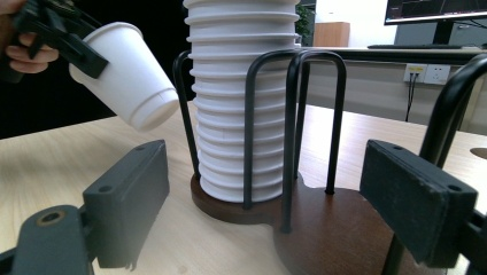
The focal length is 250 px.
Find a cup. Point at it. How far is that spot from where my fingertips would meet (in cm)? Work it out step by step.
Where the fingertips would meet: at (262, 151), depth ≈ 11.2 cm
Cup: at (132, 87), depth ≈ 25.2 cm
Ahead = object depth - fingertip depth = 25.2 - 11.2 = 14.0 cm
Right of the fingertips ≈ -12.1 cm
Down from the fingertips ≈ -5.7 cm
Straight-line distance = √(ahead² + right² + down²) = √(14.0² + (-12.1)² + (-5.7)²) = 19.4 cm
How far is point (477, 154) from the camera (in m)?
0.321
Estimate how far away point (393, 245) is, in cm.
12.0
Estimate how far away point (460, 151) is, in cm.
32.3
